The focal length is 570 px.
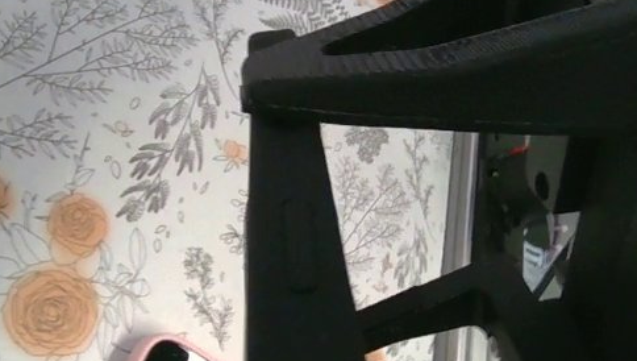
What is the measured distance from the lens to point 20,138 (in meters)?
0.253

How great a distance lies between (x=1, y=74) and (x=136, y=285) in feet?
0.365

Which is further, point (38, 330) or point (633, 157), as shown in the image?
point (38, 330)

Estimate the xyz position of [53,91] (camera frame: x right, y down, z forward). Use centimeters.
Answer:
(-12.4, -4.1, 27.0)

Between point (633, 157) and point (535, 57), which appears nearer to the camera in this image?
point (535, 57)

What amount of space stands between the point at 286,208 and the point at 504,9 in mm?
69

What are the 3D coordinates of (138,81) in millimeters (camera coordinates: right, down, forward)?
(-95, -52, 305)

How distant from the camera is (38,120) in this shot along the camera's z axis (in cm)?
26.1

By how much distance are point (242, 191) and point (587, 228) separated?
0.219 meters

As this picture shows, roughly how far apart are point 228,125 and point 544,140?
218 mm

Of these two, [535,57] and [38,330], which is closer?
[535,57]

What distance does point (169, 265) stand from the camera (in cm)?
28.5

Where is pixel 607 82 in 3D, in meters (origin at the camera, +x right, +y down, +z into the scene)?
(0.042, -0.014, 0.083)

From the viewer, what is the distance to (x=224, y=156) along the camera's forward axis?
330mm

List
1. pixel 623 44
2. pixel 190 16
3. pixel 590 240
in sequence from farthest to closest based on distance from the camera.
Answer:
pixel 190 16, pixel 590 240, pixel 623 44

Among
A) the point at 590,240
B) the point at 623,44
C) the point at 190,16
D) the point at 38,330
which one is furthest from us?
the point at 190,16

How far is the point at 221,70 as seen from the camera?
0.348 metres

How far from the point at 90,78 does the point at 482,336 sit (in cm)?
35.3

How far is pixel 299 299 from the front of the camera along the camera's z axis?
75mm

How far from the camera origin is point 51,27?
0.916 ft

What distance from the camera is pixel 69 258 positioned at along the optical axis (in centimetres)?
25.1

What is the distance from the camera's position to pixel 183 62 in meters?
0.329
